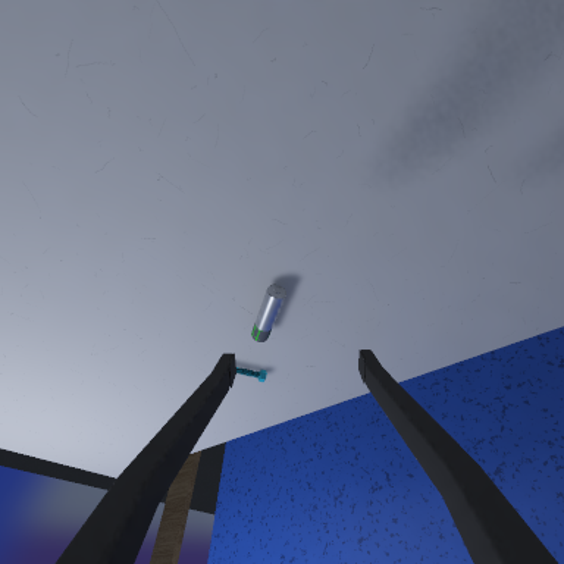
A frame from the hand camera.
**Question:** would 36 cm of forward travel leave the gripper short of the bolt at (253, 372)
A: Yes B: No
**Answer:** B: No

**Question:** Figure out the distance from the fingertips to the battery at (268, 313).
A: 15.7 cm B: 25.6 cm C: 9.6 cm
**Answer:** C: 9.6 cm

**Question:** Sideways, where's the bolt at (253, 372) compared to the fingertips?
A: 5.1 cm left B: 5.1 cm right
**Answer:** A: 5.1 cm left

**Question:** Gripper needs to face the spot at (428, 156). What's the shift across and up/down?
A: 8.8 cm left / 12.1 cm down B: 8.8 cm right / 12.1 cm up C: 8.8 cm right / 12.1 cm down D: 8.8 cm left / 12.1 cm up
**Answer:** B: 8.8 cm right / 12.1 cm up

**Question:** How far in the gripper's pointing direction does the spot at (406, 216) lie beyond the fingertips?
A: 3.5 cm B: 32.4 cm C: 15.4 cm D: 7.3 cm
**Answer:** D: 7.3 cm

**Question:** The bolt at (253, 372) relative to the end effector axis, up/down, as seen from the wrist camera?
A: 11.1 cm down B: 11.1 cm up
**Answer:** A: 11.1 cm down

